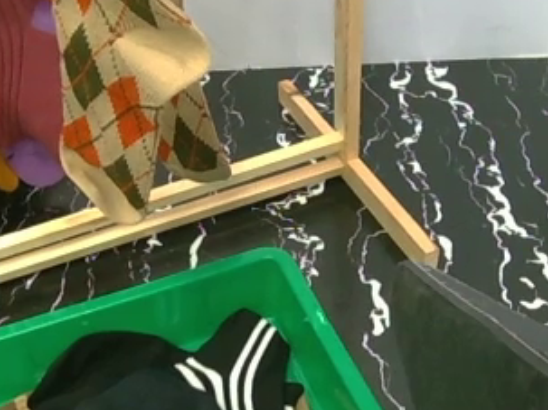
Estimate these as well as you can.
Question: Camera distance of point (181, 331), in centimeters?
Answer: about 49.9 cm

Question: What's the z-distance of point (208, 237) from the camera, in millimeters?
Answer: about 597 mm

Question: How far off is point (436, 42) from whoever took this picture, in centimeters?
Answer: about 77.7 cm

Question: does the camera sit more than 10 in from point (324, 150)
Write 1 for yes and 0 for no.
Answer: 1

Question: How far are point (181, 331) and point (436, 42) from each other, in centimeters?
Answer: about 45.1 cm

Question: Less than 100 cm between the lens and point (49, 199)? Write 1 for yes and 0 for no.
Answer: 1

